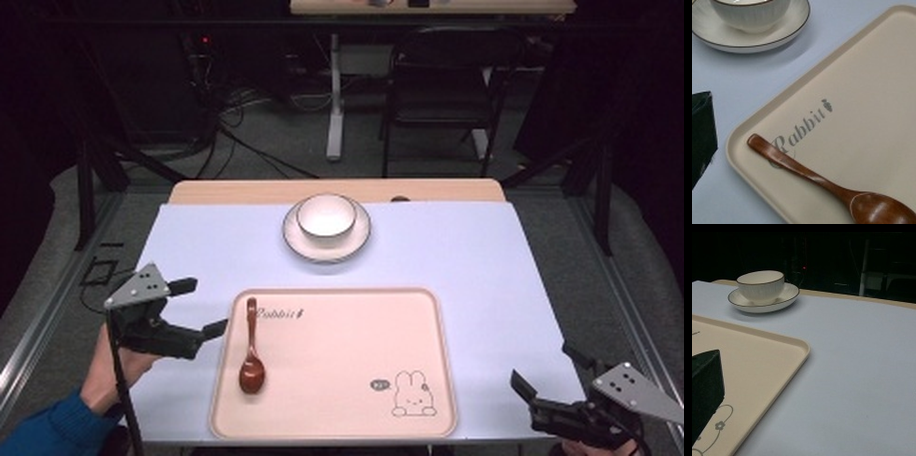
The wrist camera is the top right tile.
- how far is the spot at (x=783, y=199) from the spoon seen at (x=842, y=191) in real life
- 0.054m
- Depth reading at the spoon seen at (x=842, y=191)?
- 0.230m
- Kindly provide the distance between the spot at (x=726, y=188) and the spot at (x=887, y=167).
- 0.158m
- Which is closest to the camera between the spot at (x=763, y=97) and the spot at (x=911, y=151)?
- the spot at (x=911, y=151)
